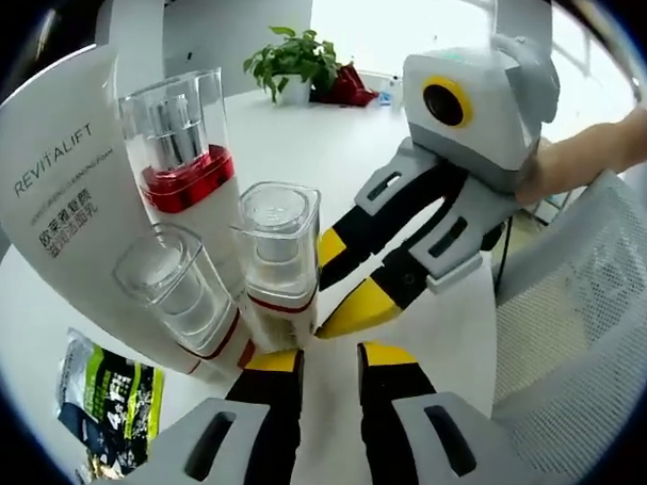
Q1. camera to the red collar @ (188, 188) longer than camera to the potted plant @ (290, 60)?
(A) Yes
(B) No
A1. B

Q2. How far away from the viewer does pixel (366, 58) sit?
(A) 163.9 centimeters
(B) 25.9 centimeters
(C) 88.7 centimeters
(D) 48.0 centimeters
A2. A

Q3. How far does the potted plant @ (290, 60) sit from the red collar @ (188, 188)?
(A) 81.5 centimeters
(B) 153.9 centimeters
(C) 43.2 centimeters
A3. A

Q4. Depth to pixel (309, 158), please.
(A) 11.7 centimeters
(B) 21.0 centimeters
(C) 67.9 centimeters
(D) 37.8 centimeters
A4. D

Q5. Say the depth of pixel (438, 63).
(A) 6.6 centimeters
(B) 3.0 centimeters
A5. A

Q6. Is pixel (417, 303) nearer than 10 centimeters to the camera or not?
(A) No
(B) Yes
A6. A

